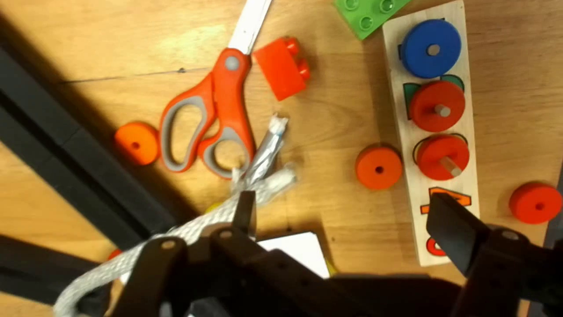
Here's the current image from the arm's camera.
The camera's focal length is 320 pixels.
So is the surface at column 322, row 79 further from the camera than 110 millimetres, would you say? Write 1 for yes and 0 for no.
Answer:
1
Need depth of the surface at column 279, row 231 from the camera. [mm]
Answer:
The camera is separated from the surface at column 279, row 231 by 306 millimetres.
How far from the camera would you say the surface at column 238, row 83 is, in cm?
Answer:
The distance between the lens and the surface at column 238, row 83 is 24.4 centimetres.
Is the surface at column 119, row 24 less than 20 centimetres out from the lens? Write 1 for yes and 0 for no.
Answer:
0
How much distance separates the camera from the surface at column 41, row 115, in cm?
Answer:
The surface at column 41, row 115 is at a depth of 24.1 centimetres.
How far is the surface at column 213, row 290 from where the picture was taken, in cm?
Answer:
Along the camera's viewing axis, the surface at column 213, row 290 is 11.6 centimetres out.
